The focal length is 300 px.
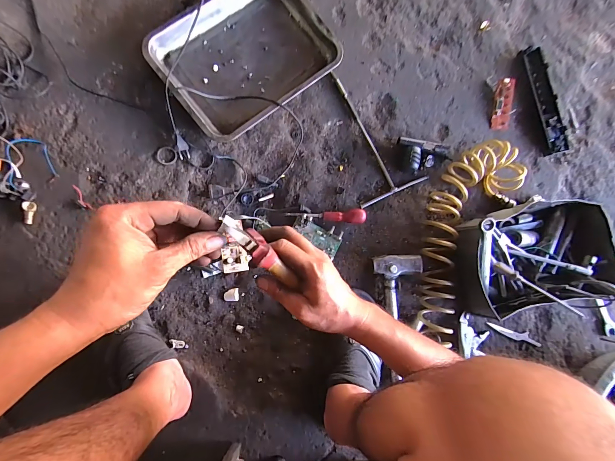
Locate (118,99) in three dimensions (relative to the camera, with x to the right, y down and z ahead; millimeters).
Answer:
(-392, -271, 615)

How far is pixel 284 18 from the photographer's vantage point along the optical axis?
2.188ft

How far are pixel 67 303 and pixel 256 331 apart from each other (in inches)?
17.19

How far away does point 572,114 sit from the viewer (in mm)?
743

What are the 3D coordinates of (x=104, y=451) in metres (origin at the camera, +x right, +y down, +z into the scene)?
(-0.182, 0.199, 0.264)

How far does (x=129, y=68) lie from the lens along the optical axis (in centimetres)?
62.6

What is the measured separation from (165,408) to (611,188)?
1088mm

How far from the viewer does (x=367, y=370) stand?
55.4 cm

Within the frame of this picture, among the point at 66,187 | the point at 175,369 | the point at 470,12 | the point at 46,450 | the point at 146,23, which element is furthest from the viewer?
the point at 470,12

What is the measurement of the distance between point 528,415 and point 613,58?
104.1cm

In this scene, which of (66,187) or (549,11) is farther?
(549,11)

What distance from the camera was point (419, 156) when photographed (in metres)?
0.650

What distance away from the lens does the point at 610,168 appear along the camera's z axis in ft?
2.423

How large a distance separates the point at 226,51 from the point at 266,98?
134mm

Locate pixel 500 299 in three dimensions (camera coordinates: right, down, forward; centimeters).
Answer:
(42.1, 15.1, 64.5)

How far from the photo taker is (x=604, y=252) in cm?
63.0

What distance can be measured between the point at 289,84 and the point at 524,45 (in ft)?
1.981

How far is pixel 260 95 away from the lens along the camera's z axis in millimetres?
655

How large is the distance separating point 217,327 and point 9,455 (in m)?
0.402

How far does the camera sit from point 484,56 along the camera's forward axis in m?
0.727

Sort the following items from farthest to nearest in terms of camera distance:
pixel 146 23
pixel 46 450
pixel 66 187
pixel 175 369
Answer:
pixel 146 23
pixel 66 187
pixel 175 369
pixel 46 450

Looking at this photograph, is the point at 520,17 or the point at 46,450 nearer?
the point at 46,450

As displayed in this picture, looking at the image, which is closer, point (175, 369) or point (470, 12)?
point (175, 369)
